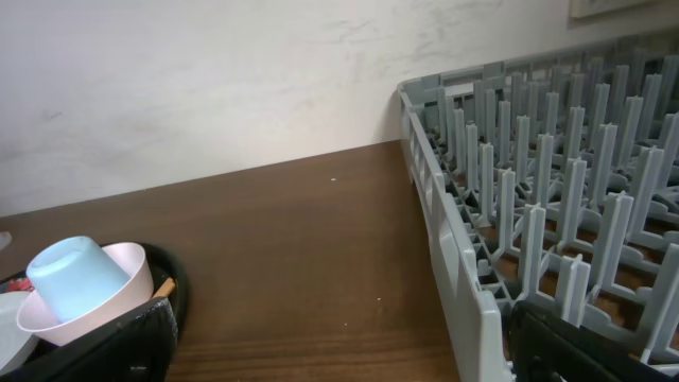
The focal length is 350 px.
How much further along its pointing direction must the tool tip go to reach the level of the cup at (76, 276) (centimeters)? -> 18.7 centimeters
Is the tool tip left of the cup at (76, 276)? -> no
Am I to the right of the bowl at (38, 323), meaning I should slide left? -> yes
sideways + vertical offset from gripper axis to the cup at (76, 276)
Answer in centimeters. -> left 24.8 centimeters / down 13.8 centimeters
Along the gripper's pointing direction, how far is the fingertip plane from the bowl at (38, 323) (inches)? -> 6.6 inches
